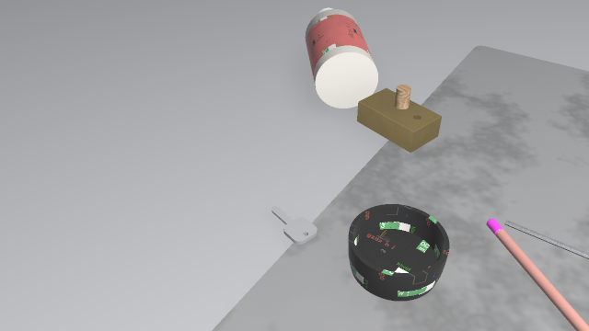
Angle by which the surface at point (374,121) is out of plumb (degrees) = 0
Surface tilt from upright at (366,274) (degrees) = 3
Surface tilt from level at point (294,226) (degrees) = 1
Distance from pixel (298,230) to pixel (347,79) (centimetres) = 19
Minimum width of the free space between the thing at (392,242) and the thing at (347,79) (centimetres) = 18
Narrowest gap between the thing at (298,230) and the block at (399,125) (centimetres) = 13
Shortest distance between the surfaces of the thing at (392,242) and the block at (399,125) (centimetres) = 11
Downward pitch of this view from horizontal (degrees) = 39
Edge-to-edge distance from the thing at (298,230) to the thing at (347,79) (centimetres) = 16
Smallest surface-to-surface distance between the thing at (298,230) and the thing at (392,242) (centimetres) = 3
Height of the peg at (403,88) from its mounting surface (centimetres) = 2
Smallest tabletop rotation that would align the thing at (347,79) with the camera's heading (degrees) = 4
